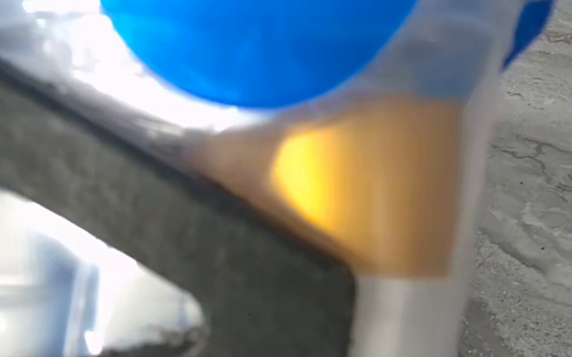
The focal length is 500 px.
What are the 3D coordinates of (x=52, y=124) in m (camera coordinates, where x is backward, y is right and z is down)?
(-0.046, -0.023, -0.005)

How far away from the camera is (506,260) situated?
0.358 meters

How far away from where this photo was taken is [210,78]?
5.3 centimetres

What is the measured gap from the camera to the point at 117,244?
4.8cm

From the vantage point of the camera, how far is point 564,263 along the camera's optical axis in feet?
1.155

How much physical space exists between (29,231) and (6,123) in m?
0.013

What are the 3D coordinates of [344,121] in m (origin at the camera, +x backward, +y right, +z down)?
(-0.055, 0.005, -0.005)

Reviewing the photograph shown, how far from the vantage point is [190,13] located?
52 mm

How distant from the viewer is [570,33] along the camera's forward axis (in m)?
0.478

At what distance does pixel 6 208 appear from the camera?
50 mm

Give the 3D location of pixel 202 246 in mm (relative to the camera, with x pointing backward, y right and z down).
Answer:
(-49, -9, 6)

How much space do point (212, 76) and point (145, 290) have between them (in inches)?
0.88

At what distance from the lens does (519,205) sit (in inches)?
15.06

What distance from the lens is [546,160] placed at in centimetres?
40.3
